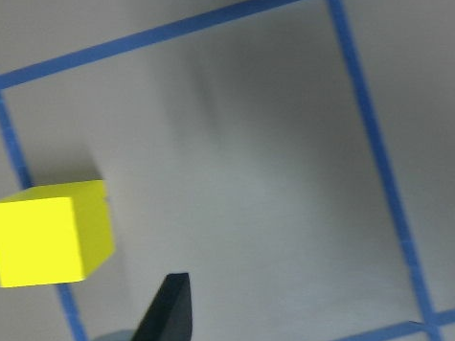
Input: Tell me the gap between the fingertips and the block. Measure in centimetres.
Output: 17.7 centimeters.
